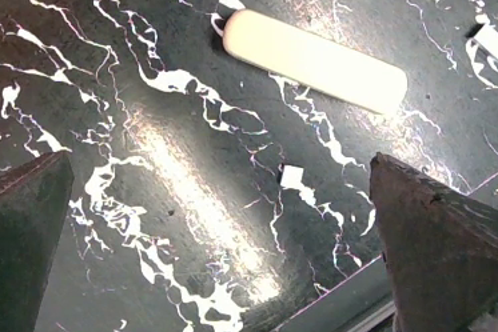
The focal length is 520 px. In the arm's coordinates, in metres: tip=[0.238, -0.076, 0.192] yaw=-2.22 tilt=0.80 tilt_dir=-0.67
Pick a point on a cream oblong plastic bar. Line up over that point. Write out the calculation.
Cream oblong plastic bar: pixel (315, 59)
Going straight down, the gripper lands at: (214, 109)
Gap right in the image ≈ 0.054 m
Gap up in the image ≈ 0.032 m
Image right, in the arm's axes = (cos(yaw), sin(yaw)) = (cos(-2.22), sin(-2.22)) = (-0.605, -0.797)
Image up, in the arm's axes = (-sin(yaw), cos(yaw)) = (0.797, -0.605)
Move = gap right * image right + gap up * image up = 0.054 * (-0.605, -0.797) + 0.032 * (0.797, -0.605) = (-0.007, -0.062) m
Goal = tip + move = (0.238, -0.076) + (-0.007, -0.062) = (0.231, -0.138) m
Distance to move = sqrt((-0.007)^2 + (-0.062)^2) = 0.062 m
Lined up to begin with (within 0.02 m)? 0.062 >= 0.02, so no
